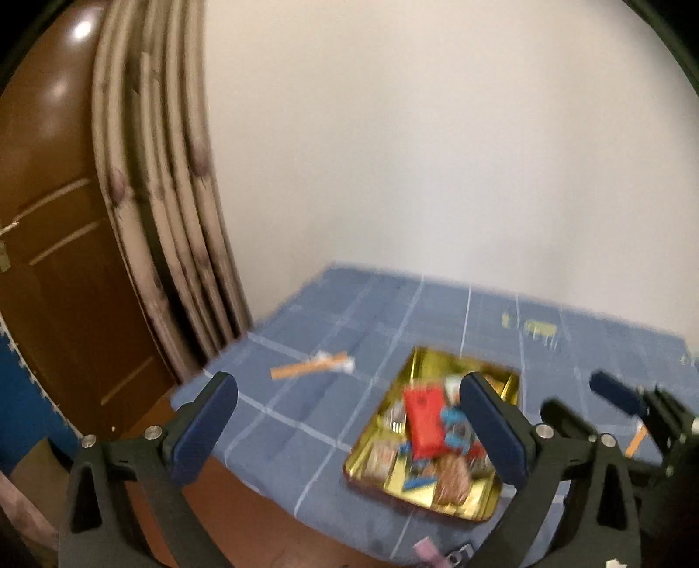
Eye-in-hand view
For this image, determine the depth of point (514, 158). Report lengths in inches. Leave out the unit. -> 17.3
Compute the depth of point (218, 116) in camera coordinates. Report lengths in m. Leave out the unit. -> 0.721
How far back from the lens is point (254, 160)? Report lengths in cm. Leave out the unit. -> 75.6
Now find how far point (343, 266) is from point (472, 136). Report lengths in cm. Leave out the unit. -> 49.9
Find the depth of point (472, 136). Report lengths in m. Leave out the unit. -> 0.461
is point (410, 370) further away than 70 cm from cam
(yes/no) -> no
